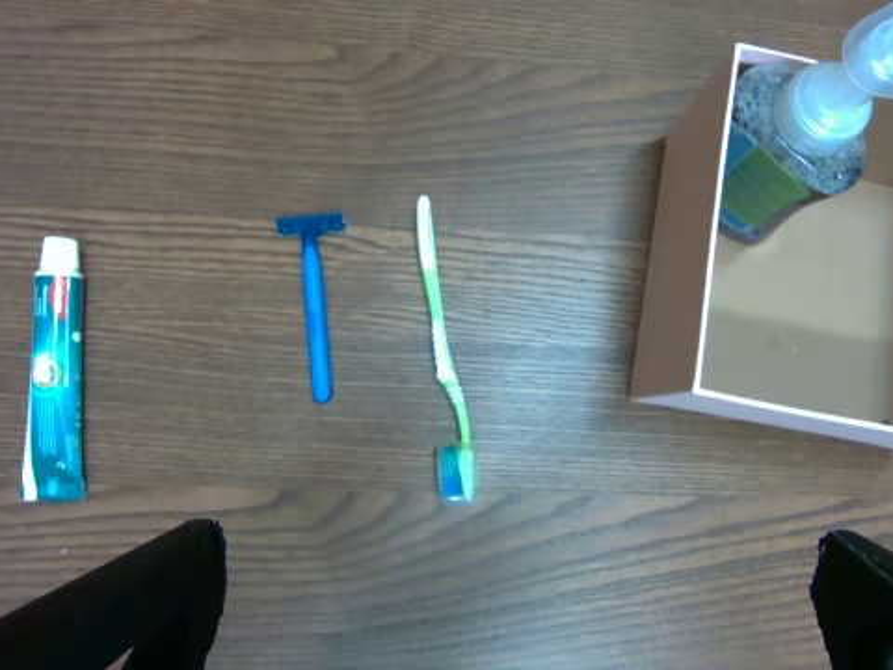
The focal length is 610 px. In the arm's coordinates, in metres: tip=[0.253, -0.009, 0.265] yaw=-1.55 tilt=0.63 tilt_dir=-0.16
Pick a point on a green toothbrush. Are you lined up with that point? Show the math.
Green toothbrush: pixel (456, 455)
Spot straight below the gripper: (461, 465)
Error right in the image ~ -0.003 m
Error up in the image ~ 0.005 m
Image right, in the arm's axes = (cos(yaw), sin(yaw)) = (cos(-1.55), sin(-1.55)) = (0.021, -1.000)
Image up, in the arm's axes = (-sin(yaw), cos(yaw)) = (1.000, 0.021)
Move = error right * image right + error up * image up = -0.003 * (0.021, -1.000) + 0.005 * (1.000, 0.021) = (0.005, 0.003) m
Goal = tip + move = (0.253, -0.009) + (0.005, 0.003) = (0.258, -0.006) m
Length of the move = sqrt(0.005**2 + 0.003**2) = 0.006 m
Lined up (within 0.02 m)? 0.006 < 0.02, so yes
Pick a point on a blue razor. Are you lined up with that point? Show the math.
Blue razor: pixel (304, 226)
Spot straight below the gripper: (461, 465)
Error right in the image ~ -0.099 m
Error up in the image ~ 0.142 m
Image right, in the arm's axes = (cos(yaw), sin(yaw)) = (cos(-1.55), sin(-1.55)) = (0.021, -1.000)
Image up, in the arm's axes = (-sin(yaw), cos(yaw)) = (1.000, 0.021)
Move = error right * image right + error up * image up = -0.099 * (0.021, -1.000) + 0.142 * (1.000, 0.021) = (0.140, 0.102) m
Goal = tip + move = (0.253, -0.009) + (0.140, 0.102) = (0.393, 0.093) m
Length of the move = sqrt(0.140**2 + 0.102**2) = 0.173 m
Lined up (within 0.02 m)? 0.173 >= 0.02, so no
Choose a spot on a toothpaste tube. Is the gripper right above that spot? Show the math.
Toothpaste tube: pixel (51, 471)
Spot straight below the gripper: (461, 465)
Error right in the image ~ -0.225 m
Error up in the image ~ -0.005 m
Image right, in the arm's axes = (cos(yaw), sin(yaw)) = (cos(-1.55), sin(-1.55)) = (0.021, -1.000)
Image up, in the arm's axes = (-sin(yaw), cos(yaw)) = (1.000, 0.021)
Move = error right * image right + error up * image up = -0.225 * (0.021, -1.000) + (-0.005) * (1.000, 0.021) = (-0.010, 0.225) m
Goal = tip + move = (0.253, -0.009) + (-0.010, 0.225) = (0.243, 0.216) m
Length of the move = sqrt((-0.010)**2 + 0.225**2) = 0.225 m
Lined up (within 0.02 m)? 0.225 >= 0.02, so no
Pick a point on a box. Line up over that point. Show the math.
Box: pixel (853, 332)
Spot straight below the gripper: (461, 465)
Error right in the image ~ 0.263 m
Error up in the image ~ 0.088 m
Image right, in the arm's axes = (cos(yaw), sin(yaw)) = (cos(-1.55), sin(-1.55)) = (0.021, -1.000)
Image up, in the arm's axes = (-sin(yaw), cos(yaw)) = (1.000, 0.021)
Move = error right * image right + error up * image up = 0.263 * (0.021, -1.000) + 0.088 * (1.000, 0.021) = (0.094, -0.261) m
Goal = tip + move = (0.253, -0.009) + (0.094, -0.261) = (0.347, -0.270) m
Length of the move = sqrt(0.094**2 + (-0.261)**2) = 0.277 m
Lined up before moving (within 0.02 m)? 0.277 >= 0.02, so no
